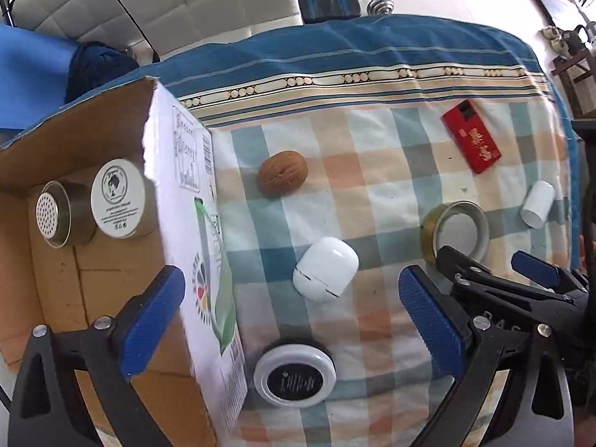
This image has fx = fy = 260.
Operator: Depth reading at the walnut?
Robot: 20.2 cm
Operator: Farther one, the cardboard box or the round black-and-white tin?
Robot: the round black-and-white tin
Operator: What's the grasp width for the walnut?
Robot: 4.2 cm
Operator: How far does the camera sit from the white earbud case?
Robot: 19.8 cm
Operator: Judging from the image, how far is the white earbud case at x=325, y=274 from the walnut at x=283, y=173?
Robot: 8.6 cm
